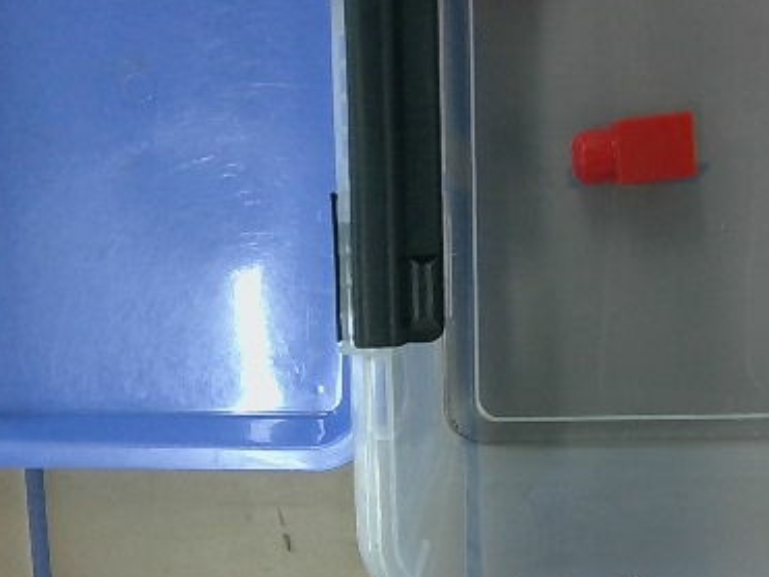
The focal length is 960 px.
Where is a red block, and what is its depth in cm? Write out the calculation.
Pixel: (639, 150)
Edge pixels: (573, 158), (695, 144)
Size in the image = √((695 − 573)² + (158 − 144)²) = 123 px
Physical size ≈ 5.8 cm
Distance = focal length × physical size / size in the image = 960 × 5.8 / 123 = 45.3 cm
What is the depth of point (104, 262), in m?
0.51
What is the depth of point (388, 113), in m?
0.33
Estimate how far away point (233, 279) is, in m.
0.51
